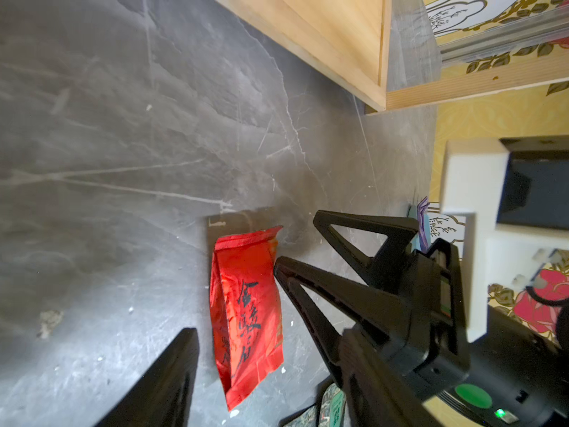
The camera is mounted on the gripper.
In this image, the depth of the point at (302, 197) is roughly 22 cm.
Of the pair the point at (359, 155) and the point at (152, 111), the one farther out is the point at (359, 155).
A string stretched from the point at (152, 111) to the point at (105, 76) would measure 2 cm.
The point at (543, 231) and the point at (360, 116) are 22 cm apart.
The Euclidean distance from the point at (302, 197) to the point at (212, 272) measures 10 cm.
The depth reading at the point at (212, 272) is 14 cm.
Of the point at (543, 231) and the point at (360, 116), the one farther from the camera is the point at (360, 116).
